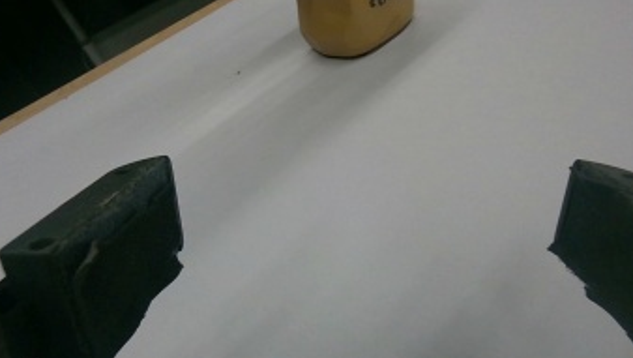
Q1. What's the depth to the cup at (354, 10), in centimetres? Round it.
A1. 26

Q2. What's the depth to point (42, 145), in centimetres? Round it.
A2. 32

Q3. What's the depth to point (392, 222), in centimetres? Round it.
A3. 17

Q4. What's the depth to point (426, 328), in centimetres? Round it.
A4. 13

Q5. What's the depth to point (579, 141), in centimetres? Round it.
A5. 17

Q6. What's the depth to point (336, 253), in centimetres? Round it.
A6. 17

